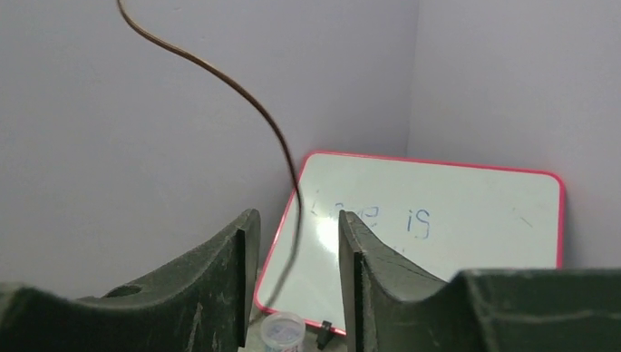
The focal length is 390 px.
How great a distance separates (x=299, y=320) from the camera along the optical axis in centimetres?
54.2

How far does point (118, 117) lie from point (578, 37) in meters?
0.648

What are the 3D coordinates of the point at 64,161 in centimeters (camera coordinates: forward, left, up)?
(55.8, 35.0, 2.1)

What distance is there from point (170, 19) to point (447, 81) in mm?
486

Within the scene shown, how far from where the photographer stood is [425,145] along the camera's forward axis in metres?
0.803

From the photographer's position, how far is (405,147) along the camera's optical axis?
33.83 inches

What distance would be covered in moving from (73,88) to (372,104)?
1.672ft

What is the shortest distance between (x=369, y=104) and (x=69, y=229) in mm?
559

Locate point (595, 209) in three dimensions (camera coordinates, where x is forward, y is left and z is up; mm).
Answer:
(525, -385, -45)

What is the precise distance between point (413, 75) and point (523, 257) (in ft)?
1.397

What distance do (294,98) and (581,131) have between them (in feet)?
1.440

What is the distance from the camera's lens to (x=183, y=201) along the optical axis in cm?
66.0

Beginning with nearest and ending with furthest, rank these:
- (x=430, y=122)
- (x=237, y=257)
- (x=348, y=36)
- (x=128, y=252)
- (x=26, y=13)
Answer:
1. (x=237, y=257)
2. (x=26, y=13)
3. (x=128, y=252)
4. (x=348, y=36)
5. (x=430, y=122)

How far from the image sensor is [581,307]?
32 millimetres

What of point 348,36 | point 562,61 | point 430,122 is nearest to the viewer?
point 562,61

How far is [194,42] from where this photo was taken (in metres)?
0.588

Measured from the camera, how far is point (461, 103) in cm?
70.4

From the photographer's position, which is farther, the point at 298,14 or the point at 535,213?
the point at 298,14

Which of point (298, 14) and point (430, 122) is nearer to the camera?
point (298, 14)

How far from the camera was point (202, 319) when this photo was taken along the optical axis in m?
0.074

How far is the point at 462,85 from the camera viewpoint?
0.696 meters

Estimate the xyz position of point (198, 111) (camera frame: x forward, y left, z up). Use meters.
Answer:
(0.624, 0.177, 0.103)

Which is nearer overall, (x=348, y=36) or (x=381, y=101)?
(x=348, y=36)
